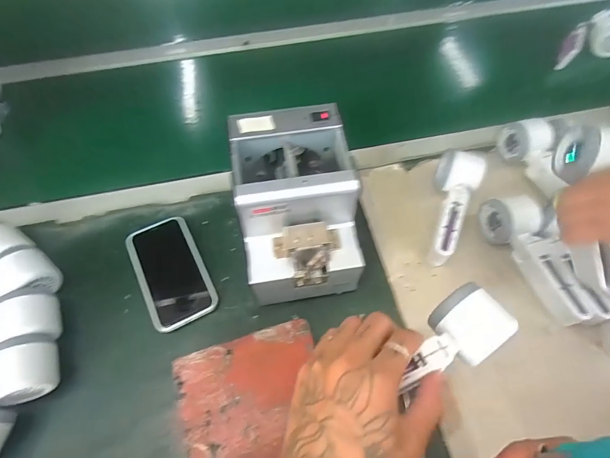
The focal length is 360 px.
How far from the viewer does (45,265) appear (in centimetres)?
43.8

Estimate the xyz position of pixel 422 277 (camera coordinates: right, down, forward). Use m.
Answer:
(0.151, 0.062, 0.463)

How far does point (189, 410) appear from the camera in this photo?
349mm

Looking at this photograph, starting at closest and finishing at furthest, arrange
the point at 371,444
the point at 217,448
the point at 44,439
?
the point at 371,444
the point at 217,448
the point at 44,439

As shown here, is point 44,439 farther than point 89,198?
No

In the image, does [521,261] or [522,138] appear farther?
[522,138]

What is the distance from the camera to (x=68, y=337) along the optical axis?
41.2 cm

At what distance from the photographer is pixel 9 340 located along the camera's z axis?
374mm

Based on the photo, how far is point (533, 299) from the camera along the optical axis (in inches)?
17.24

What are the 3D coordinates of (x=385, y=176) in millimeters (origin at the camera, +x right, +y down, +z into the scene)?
(120, -78, 537)

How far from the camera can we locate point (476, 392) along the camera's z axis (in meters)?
0.390

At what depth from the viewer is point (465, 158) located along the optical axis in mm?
493

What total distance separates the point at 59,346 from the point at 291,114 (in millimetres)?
366

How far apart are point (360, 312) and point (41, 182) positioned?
0.629 m

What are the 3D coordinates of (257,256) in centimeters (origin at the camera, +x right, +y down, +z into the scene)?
(-5.2, 3.0, 38.9)

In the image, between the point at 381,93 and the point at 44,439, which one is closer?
the point at 44,439

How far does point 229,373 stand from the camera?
0.366m

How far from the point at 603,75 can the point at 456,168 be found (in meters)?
0.444

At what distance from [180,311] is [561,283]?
1.457 ft

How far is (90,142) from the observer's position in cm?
76.3

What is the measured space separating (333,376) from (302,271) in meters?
0.144

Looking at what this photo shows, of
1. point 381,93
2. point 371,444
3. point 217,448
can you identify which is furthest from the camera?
point 381,93

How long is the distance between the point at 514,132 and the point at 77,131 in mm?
804
